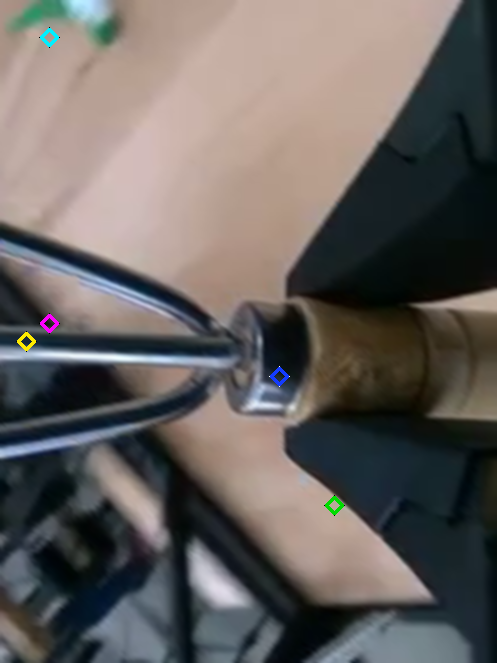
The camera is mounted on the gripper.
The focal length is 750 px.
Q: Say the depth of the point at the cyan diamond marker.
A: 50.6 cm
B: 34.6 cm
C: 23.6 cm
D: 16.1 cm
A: A
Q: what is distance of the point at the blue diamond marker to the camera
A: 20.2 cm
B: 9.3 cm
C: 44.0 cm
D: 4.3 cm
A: B
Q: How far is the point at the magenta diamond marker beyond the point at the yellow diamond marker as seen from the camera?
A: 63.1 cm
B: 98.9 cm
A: A
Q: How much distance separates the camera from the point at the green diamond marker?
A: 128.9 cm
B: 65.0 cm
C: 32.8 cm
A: B
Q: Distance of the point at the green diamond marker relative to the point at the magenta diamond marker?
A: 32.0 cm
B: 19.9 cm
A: A
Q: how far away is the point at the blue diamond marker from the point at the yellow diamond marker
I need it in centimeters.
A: 3.1 cm
